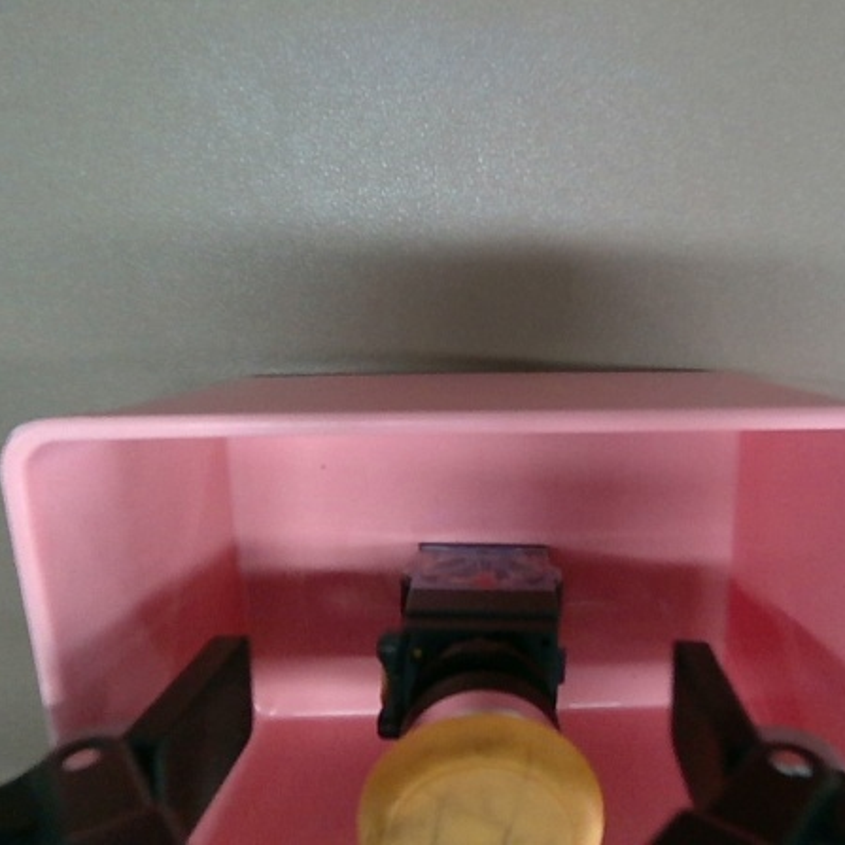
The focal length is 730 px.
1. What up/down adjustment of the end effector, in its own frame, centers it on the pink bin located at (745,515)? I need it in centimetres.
The gripper should go 2.8 cm up.
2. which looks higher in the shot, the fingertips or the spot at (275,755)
The fingertips are higher in the shot.
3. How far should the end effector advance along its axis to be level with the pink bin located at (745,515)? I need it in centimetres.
Around 1.9 cm forward.
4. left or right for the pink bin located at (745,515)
Should be right.
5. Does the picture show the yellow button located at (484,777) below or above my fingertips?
The yellow button located at (484,777) appears below the fingertips in the picture.
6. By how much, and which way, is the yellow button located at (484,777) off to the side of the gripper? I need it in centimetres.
0.6 cm to the right or so.
